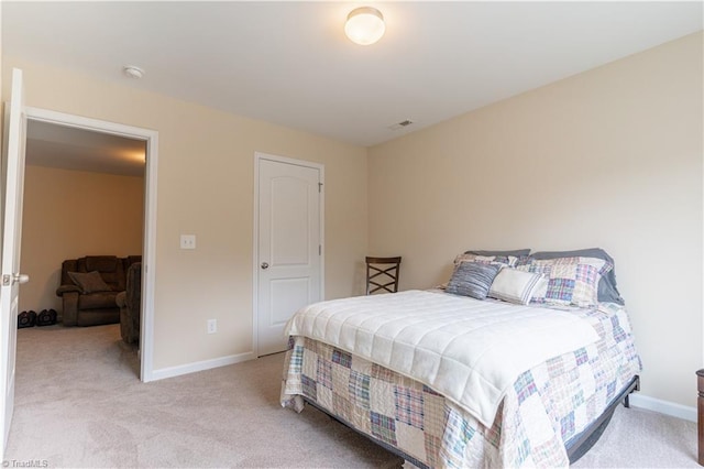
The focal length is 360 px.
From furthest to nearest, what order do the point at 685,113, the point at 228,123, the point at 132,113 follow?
1. the point at 228,123
2. the point at 132,113
3. the point at 685,113

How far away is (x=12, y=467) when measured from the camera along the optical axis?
1.72 m

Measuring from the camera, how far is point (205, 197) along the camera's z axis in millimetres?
3291

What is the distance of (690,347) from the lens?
7.24 feet

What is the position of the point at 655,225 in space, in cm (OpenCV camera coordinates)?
(198, -6, 233)

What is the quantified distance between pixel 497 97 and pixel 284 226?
7.91ft

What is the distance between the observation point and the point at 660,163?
233cm

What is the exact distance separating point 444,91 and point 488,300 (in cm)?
174

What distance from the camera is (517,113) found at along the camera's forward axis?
3082 millimetres

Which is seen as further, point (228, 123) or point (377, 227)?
point (377, 227)

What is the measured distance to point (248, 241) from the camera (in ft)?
11.7

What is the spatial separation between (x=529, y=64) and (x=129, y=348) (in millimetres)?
4626

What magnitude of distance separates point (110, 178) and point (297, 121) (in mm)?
4287

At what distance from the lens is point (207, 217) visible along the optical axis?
330 cm

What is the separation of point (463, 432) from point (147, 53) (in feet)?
9.35

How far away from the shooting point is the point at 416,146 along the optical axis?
13.1 ft

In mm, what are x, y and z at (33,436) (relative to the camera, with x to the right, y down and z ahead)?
(-1791, 1135, 2004)

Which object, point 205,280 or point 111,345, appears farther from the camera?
point 111,345

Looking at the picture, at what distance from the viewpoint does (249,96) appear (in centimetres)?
308

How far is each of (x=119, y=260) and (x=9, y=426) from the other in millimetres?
4406

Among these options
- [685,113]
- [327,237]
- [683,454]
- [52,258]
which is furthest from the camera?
[52,258]

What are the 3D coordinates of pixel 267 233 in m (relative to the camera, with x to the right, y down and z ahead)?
(-0.88, -0.01, 3.73)

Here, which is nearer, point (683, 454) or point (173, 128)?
point (683, 454)
